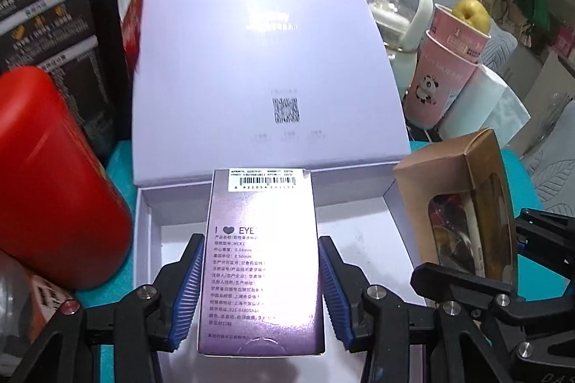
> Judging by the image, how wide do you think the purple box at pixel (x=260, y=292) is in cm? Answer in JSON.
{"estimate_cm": 4.7}
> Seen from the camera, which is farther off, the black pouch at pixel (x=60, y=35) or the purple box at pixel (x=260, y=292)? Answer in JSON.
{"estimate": "black pouch"}
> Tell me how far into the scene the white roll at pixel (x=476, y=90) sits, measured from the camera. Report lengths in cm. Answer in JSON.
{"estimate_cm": 25.8}
